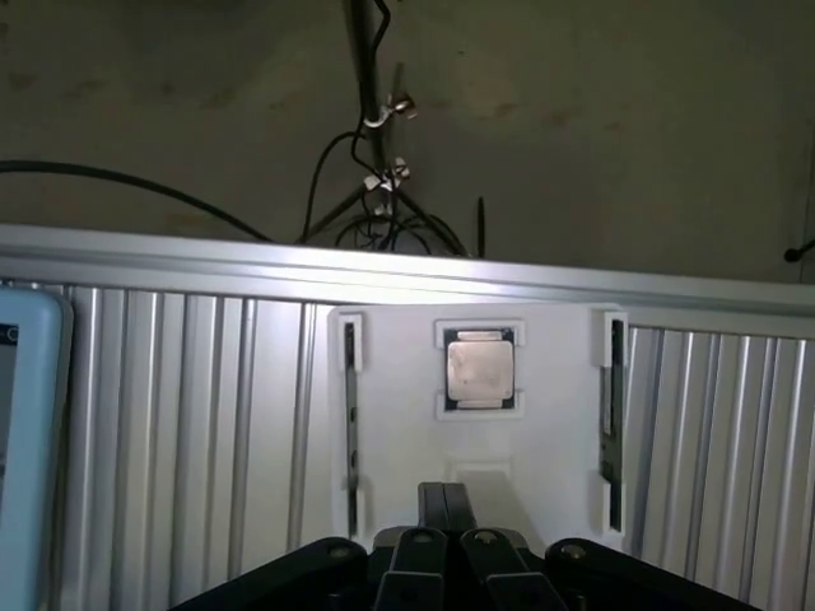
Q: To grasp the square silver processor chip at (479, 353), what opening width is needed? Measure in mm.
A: I'd say 42 millimetres.
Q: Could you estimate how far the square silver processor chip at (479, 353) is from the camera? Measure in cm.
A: I'd say 31.9 centimetres.
